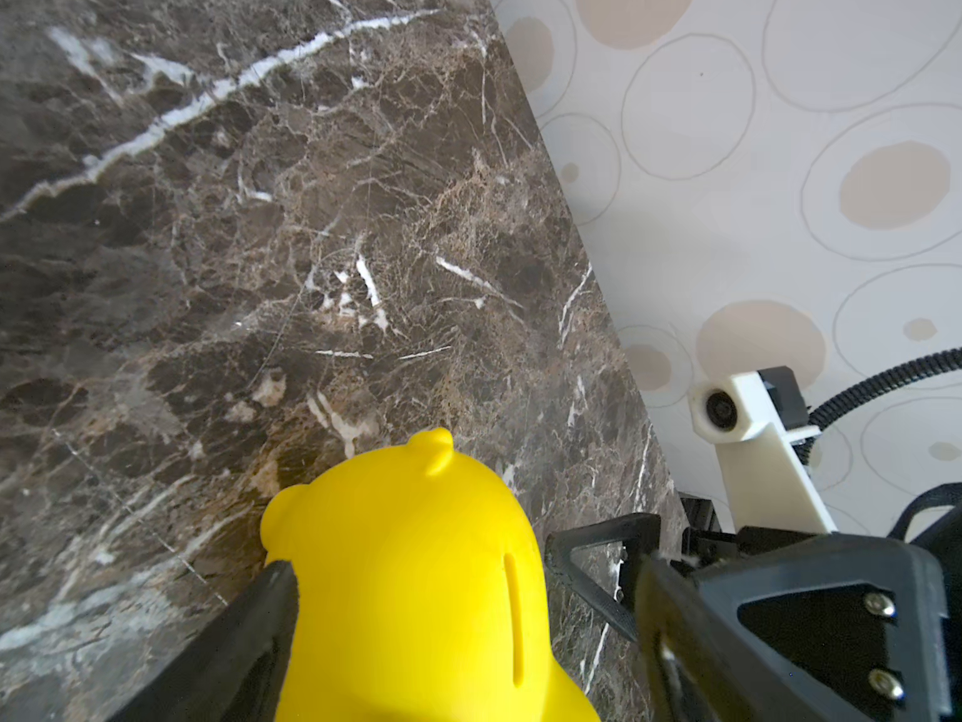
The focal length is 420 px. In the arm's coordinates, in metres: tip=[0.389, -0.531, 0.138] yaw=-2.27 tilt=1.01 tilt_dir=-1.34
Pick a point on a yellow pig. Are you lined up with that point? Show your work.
Yellow pig: pixel (422, 576)
Where the gripper would land if it went straight down: (378, 562)
Offset right in the image: about 0.010 m
Offset up in the image: about -0.004 m
Image right, in the arm's axes = (cos(yaw), sin(yaw)) = (cos(-2.27), sin(-2.27)) = (-0.644, -0.765)
Image up, in the arm's axes = (-sin(yaw), cos(yaw)) = (0.765, -0.644)
Move = offset right * image right + offset up * image up = 0.010 * (-0.644, -0.765) + (-0.004) * (0.765, -0.644) = (-0.010, -0.005) m
Target = tip + move = (0.389, -0.531) + (-0.010, -0.005) = (0.379, -0.536) m
Length of the move = sqrt((-0.010)^2 + (-0.005)^2) = 0.011 m
Lined up (within 0.02 m)? 0.011 < 0.02, so yes
